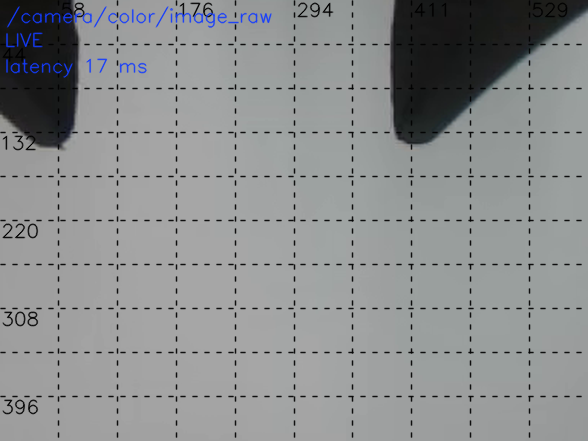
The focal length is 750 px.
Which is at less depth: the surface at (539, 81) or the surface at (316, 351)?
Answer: The surface at (539, 81).
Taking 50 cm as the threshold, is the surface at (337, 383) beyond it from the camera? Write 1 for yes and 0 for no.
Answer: 0
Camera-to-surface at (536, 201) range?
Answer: 35.5 cm.
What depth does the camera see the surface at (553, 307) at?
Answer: 38.6 cm.
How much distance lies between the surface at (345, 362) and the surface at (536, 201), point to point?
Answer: 12.5 cm.
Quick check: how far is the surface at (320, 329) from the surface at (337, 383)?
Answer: 3.9 cm.
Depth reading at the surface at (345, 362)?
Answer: 39.8 cm.
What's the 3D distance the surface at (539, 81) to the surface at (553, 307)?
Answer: 12.0 cm.
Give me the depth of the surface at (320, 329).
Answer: 38.6 cm.
